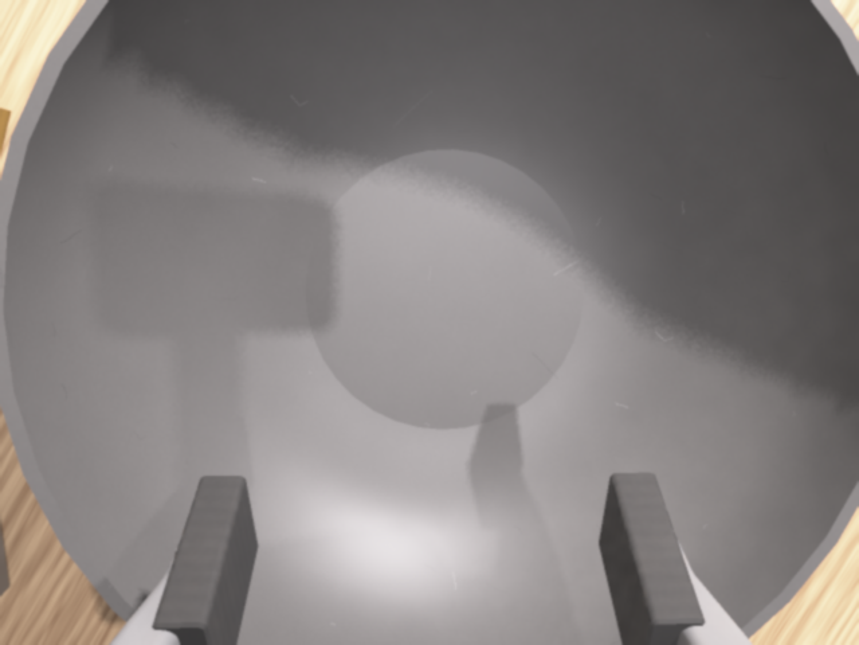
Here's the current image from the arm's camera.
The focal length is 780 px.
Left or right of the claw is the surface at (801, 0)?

right

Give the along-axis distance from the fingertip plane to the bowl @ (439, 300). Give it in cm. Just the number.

7.5

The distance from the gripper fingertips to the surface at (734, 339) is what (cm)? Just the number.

9.9

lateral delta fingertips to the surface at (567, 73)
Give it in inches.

right by 1.3

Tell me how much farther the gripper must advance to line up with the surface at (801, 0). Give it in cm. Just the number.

6.2

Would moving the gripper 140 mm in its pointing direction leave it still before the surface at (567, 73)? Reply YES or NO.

NO.

